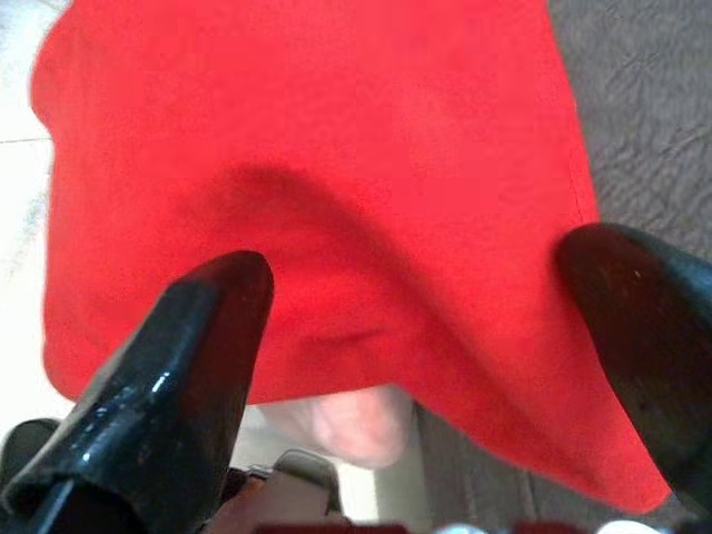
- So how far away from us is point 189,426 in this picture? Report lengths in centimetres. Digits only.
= 6.0
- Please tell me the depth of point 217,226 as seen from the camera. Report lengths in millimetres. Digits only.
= 110
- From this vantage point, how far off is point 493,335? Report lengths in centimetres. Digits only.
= 9.5
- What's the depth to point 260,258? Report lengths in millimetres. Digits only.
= 91
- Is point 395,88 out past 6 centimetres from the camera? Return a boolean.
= true
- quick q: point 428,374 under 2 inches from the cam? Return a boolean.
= false
